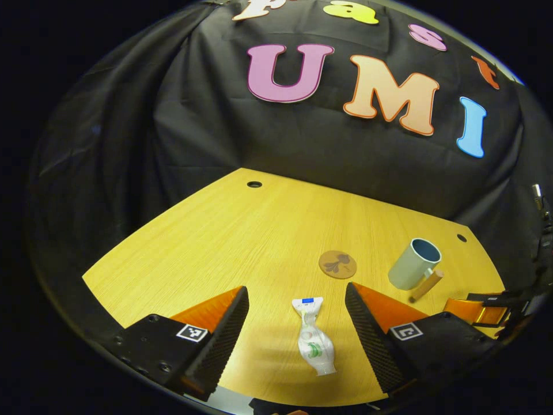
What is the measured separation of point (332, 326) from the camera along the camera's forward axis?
209mm

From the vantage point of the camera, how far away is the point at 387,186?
581 mm

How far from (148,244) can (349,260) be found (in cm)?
42.4

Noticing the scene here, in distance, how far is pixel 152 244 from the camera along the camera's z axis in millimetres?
321

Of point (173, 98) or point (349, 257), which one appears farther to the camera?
point (173, 98)

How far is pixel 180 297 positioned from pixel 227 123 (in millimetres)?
659

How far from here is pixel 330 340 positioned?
175mm

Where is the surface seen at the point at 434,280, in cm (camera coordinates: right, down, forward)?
(23.6, 12.8, 18.1)

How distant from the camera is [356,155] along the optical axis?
0.563 meters

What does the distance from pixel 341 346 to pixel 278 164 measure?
64.5cm

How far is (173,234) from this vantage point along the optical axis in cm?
36.0

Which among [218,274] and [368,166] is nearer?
[218,274]

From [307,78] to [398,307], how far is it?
663mm

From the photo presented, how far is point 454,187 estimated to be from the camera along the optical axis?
17.74 inches

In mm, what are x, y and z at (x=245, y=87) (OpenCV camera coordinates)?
(-128, -490, 528)

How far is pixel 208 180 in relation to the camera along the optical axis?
2.510 ft

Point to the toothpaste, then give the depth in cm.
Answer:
(314, 343), 17.1 cm

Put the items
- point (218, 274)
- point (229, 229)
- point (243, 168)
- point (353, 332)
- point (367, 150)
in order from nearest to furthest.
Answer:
point (353, 332) → point (218, 274) → point (229, 229) → point (367, 150) → point (243, 168)
